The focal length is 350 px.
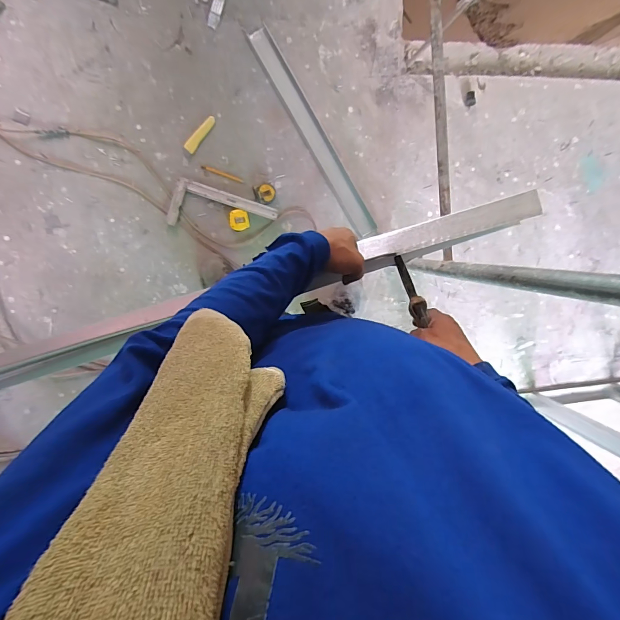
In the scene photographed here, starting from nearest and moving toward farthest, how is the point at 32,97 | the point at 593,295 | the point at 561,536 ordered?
the point at 561,536, the point at 593,295, the point at 32,97

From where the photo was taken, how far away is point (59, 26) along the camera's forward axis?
1038 mm

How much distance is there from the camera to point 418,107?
46.75 inches

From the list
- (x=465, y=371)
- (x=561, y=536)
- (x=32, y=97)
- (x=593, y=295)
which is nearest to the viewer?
(x=561, y=536)

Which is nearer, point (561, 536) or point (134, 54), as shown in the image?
point (561, 536)

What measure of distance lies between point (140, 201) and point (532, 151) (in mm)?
1378

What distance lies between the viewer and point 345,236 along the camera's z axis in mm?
478

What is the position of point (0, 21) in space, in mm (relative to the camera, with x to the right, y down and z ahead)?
(-901, -839, 1021)

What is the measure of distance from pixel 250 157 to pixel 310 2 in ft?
1.670

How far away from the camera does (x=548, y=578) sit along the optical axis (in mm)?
153

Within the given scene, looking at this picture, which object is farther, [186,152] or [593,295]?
[186,152]

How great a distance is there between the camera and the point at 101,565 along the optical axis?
0.396 ft

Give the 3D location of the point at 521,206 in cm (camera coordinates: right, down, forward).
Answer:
(27.5, -13.5, 45.7)

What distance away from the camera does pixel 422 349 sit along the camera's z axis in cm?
30.0

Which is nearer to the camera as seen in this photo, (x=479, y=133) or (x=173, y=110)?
(x=173, y=110)

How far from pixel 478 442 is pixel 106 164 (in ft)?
4.168

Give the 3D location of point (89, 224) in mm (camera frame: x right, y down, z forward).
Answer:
(-704, -273, 1122)

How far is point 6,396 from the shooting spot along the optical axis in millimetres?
1154

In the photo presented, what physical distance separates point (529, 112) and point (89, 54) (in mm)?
1461

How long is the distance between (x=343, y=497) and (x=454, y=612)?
55 millimetres

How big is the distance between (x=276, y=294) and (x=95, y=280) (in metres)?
1.018

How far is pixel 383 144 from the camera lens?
1228mm

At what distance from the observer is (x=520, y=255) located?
1.334m
